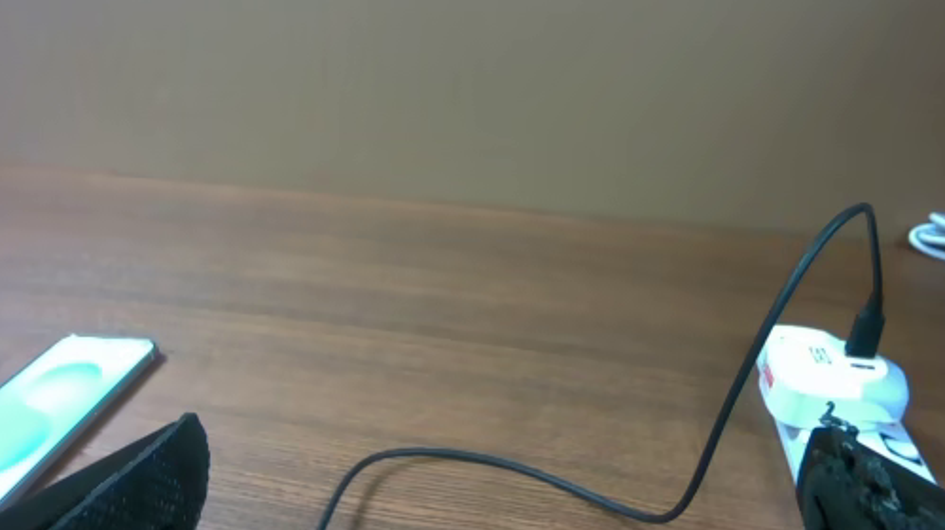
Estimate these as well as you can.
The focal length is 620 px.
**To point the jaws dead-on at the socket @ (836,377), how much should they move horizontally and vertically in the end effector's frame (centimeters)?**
It's 17.4 cm to the right and 13.5 cm down.

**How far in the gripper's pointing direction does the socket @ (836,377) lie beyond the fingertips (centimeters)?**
Something like 19.2 cm.

